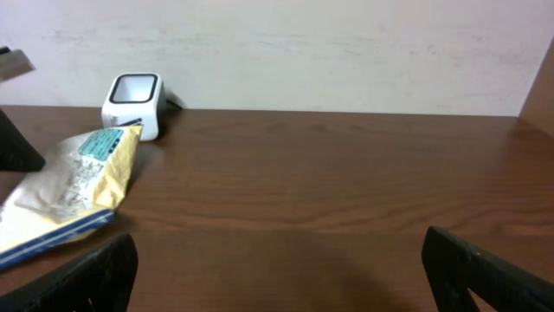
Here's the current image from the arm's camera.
[request] What's the lateral misalignment of the packet relative to the jaws?
A) right: 9.0 inches B) left: 9.0 inches
[reply] B
